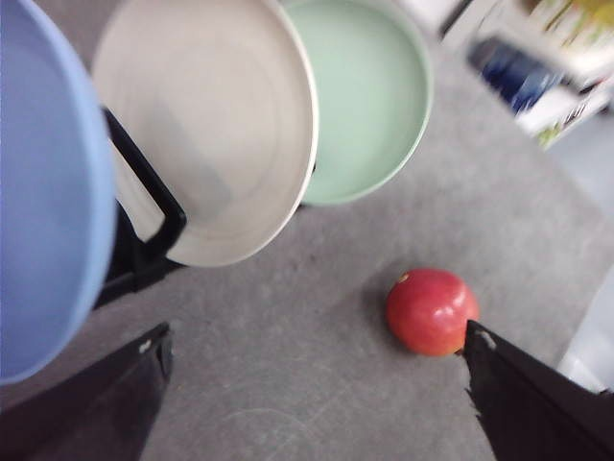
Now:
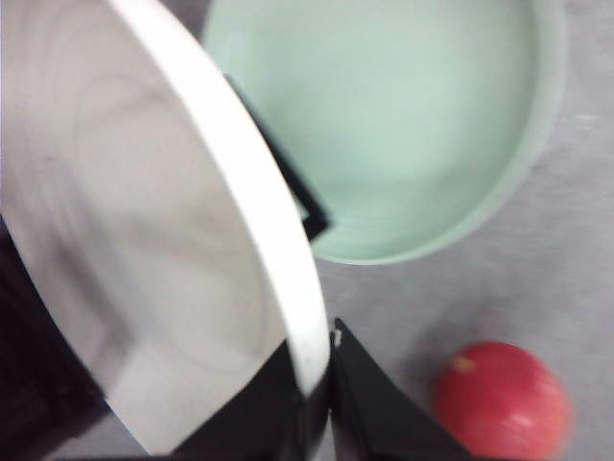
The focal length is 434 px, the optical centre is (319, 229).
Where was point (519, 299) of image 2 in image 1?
[437, 266]
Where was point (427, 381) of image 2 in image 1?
[377, 306]
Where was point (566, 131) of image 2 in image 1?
[460, 172]
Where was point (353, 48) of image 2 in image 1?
[327, 75]
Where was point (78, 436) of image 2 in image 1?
[133, 294]
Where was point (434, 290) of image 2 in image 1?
[378, 250]
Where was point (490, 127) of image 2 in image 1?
[408, 112]
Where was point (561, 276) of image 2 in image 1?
[465, 257]
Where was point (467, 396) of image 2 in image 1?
[405, 291]
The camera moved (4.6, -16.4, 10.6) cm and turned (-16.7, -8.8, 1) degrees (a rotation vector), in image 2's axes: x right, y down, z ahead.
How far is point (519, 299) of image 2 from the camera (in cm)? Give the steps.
Match in image 1: (437, 266)
Lens distortion: small
Corrected for the turn = (437, 266) rotated by (16.7, 8.8, -1) degrees = (515, 133)
Disparity in y = 133 - 299 = -166 px
Pixels from centre = 133 - 229 = -96 px
Depth = (focal length · move down - pixels from centre · move ahead) / disparity = (434 · (-16.4) - (-96) · 10.6) / (-166) = (-7117.6 - (-1017.6)) / (-166) = -6100 / (-166) = 36.7 cm
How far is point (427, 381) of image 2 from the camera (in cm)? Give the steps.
Match in image 1: (377, 306)
Lens distortion: small
Corrected for the turn = (377, 306) rotated by (16.7, 8.8, -1) degrees = (447, 177)
Disparity in y = 177 - 381 = -204 px
Pixels from centre = 177 - 229 = -52 px
Depth = (focal length · move down - pixels from centre · move ahead) / disparity = (434 · (-16.4) - (-52) · 10.6) / (-204) = (-7117.6 - (-551.2)) / (-204) = -6566.4 / (-204) = 32.2 cm
